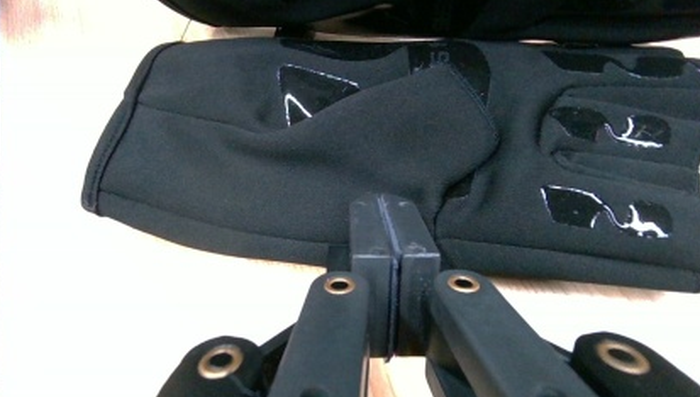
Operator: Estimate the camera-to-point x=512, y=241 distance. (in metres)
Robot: 0.110 metres
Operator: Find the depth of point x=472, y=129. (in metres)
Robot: 0.130 metres
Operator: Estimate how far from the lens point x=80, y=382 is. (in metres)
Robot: 0.107 metres
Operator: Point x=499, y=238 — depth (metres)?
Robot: 0.111 metres
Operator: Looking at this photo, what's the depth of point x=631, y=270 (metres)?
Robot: 0.101 metres
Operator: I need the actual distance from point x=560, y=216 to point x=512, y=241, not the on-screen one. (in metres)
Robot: 0.016 metres
